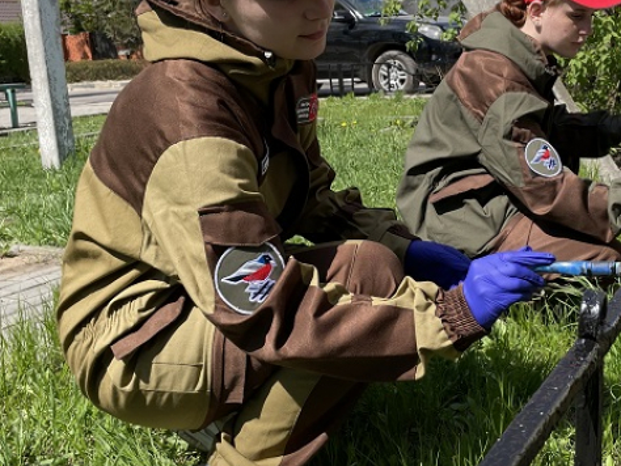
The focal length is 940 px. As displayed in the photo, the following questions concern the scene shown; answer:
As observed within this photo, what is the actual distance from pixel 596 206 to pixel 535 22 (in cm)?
76

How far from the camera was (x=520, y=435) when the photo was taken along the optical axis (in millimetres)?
1094

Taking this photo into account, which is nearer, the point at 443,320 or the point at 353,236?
the point at 443,320

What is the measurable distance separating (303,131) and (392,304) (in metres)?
0.80

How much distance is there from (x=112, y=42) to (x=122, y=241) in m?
37.5

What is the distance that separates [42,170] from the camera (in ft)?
24.6

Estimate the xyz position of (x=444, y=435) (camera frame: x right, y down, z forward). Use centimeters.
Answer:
(37, 56, 259)

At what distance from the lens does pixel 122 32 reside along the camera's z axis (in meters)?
34.8

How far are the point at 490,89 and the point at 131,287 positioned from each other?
154cm

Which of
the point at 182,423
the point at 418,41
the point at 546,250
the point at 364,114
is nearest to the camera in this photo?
the point at 182,423

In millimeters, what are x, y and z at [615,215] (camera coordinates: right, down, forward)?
(1027, -59, 3082)

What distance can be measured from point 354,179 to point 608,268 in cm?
410

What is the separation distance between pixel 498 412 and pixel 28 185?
16.5 feet

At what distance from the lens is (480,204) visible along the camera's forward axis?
337 centimetres

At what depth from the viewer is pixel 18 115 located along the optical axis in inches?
635

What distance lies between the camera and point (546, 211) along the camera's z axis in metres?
3.08

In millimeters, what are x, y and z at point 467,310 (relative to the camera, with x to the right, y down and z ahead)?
(312, 156, 1851)

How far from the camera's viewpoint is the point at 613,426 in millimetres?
2622

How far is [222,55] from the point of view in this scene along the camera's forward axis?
2020 millimetres

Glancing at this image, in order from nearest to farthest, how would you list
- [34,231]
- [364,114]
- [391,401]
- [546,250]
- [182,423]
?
1. [182,423]
2. [391,401]
3. [546,250]
4. [34,231]
5. [364,114]

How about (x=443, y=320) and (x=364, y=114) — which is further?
(x=364, y=114)

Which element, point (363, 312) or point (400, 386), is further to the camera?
point (400, 386)

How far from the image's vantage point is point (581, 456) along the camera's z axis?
4.63 ft
